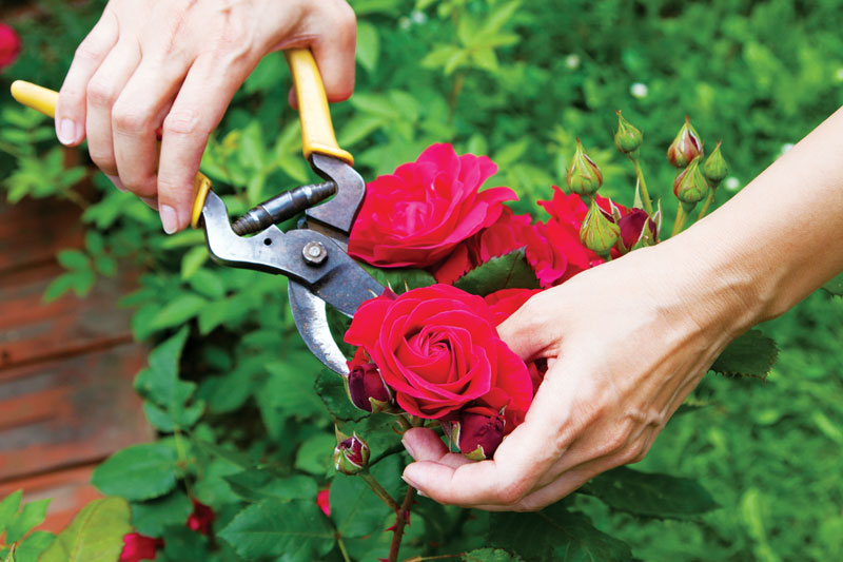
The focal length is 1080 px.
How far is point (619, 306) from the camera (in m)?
0.402
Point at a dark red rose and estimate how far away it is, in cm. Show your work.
Pixel: (443, 352)
Endpoints: (358, 310), (531, 399)
Apparent span = √((531 − 358)² + (399 − 310)²) = 195 px
Real span ≈ 7.0 cm
Depth = focal length × real span / apparent span = 1080 × 7.0 / 195 = 38.8 cm
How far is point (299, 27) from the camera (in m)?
0.529
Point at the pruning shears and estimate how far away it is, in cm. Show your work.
Pixel: (299, 245)
Endpoints: (31, 83), (363, 302)
Apparent span = √((363 − 31)² + (302 − 83)²) = 398 px
Real span ≈ 17.8 cm
Depth = focal length × real span / apparent span = 1080 × 17.8 / 398 = 48.3 cm
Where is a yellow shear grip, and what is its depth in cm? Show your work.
Pixel: (313, 107)
Endpoints: (295, 49), (328, 155)
Apparent span = √((328 − 295)² + (155 − 49)²) = 111 px
Real span ≈ 5.4 cm
Depth = focal length × real span / apparent span = 1080 × 5.4 / 111 = 52.5 cm
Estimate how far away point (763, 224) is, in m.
0.405
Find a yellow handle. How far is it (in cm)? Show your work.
Pixel: (47, 108)
Endpoints: (12, 82), (203, 200)
Apparent span = √((203 − 12)² + (200 − 82)²) = 225 px
Real span ≈ 11.0 cm
Depth = focal length × real span / apparent span = 1080 × 11.0 / 225 = 52.8 cm
